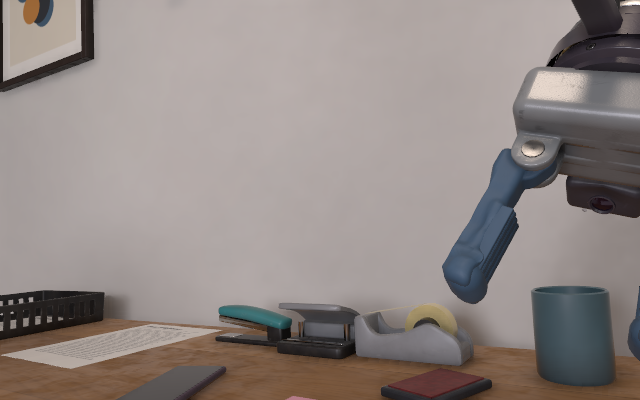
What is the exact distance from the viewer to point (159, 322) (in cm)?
109.0

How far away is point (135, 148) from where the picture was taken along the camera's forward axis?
48.27 inches

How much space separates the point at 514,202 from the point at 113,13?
4.343 feet

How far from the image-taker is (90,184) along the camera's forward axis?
4.321 ft

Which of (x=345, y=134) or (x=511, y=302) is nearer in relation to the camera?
(x=511, y=302)

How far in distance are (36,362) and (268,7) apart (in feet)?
2.488

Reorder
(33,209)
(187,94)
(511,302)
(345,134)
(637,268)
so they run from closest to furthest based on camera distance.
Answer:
1. (637,268)
2. (511,302)
3. (345,134)
4. (187,94)
5. (33,209)

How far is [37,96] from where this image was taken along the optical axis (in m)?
1.466

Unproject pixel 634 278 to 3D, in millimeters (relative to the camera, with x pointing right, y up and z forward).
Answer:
(420, -105, 674)

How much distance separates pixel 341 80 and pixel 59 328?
2.555ft

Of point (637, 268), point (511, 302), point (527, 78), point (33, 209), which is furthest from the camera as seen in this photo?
point (33, 209)

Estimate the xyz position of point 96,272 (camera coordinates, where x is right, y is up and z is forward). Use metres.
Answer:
(-0.572, -0.185, 1.291)

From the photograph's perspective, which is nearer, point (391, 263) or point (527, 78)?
point (527, 78)

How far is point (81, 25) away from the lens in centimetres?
131.9

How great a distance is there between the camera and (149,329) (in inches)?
39.58

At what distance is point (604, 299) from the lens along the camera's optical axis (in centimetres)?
53.7

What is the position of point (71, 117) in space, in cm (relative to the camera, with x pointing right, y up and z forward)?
(-67.6, 22.4, 137.2)

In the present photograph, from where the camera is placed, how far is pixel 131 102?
1240mm

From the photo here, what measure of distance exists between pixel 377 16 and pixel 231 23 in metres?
0.347

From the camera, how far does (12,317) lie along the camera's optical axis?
47.98 inches

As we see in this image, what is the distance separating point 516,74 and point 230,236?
2.049ft

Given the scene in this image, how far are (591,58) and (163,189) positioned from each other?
3.521 ft

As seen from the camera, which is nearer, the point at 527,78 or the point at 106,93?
the point at 527,78
